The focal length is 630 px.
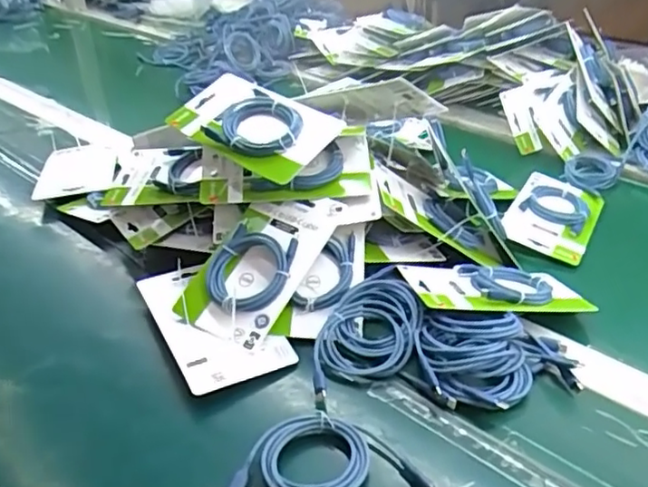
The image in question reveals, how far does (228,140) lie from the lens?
637 mm

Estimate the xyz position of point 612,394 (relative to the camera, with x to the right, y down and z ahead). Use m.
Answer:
(0.245, 0.128, 0.525)

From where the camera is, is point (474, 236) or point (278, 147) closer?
point (278, 147)

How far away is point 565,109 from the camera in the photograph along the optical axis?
935 millimetres

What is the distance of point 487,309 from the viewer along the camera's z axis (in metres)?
0.59

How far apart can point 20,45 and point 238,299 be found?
1.50 meters

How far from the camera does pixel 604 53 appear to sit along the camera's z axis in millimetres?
1013

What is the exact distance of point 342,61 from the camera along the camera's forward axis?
48.78 inches

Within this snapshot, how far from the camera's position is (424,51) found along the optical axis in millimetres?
1080

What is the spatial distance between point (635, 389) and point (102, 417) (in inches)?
18.15

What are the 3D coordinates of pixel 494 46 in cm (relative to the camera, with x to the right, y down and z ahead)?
(28.6, -33.0, 103.8)

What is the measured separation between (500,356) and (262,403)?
210 mm

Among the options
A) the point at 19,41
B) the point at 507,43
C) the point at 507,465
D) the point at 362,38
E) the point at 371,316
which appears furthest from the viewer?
the point at 19,41

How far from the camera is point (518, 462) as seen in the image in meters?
0.48

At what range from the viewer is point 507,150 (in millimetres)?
996

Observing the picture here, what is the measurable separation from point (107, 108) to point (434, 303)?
133.3cm

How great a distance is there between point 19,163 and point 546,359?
79.5 cm

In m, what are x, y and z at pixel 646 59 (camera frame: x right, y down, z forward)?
(0.644, -0.367, 1.227)

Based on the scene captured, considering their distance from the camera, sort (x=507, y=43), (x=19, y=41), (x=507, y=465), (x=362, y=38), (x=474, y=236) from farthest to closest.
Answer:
(x=19, y=41), (x=362, y=38), (x=507, y=43), (x=474, y=236), (x=507, y=465)

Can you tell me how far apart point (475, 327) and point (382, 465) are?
15.7 cm

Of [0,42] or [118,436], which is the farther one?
[0,42]

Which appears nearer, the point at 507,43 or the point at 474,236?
the point at 474,236

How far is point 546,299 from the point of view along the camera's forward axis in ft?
2.02
